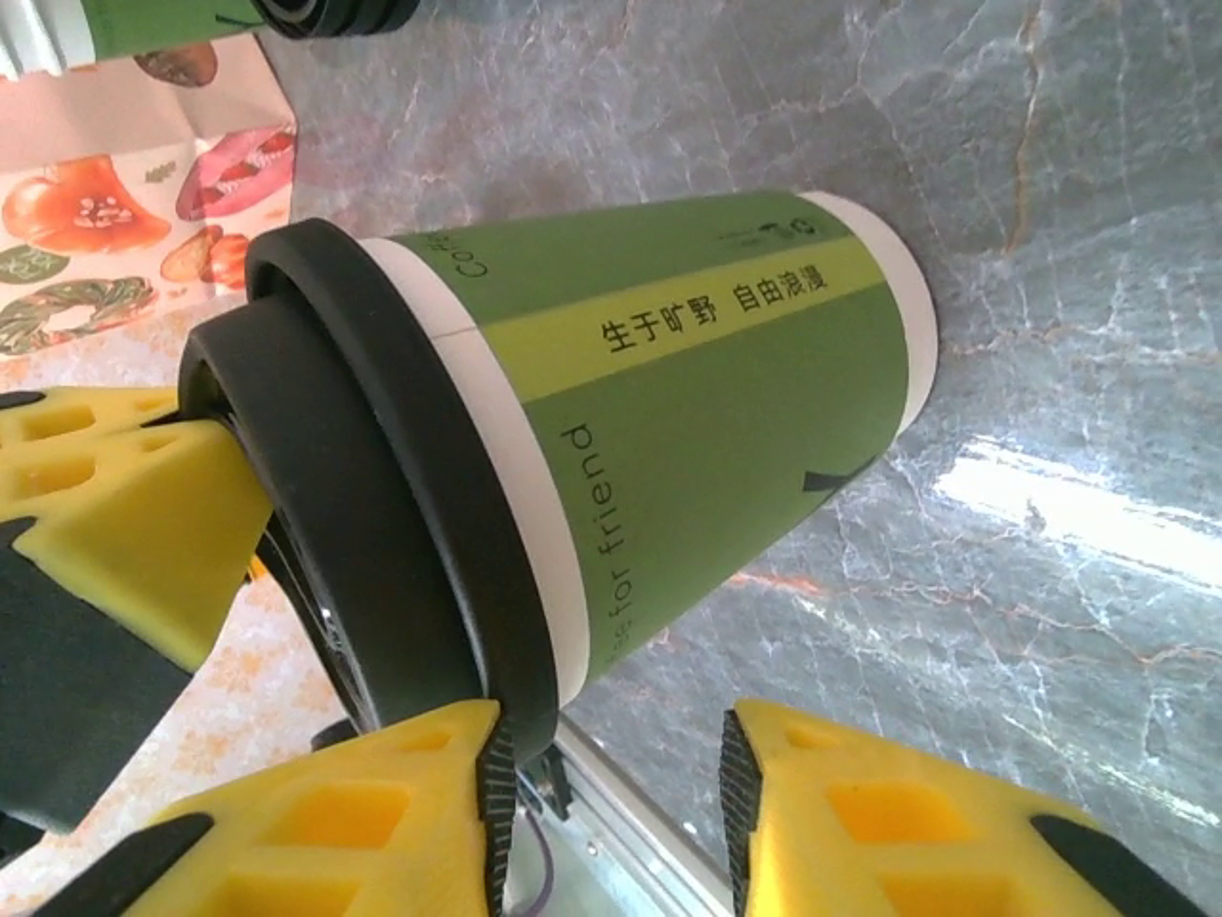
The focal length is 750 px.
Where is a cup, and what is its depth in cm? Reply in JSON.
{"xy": [583, 409], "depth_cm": 9.5}
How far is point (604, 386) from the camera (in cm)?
9.7
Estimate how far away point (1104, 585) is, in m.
0.140
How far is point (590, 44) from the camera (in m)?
0.199
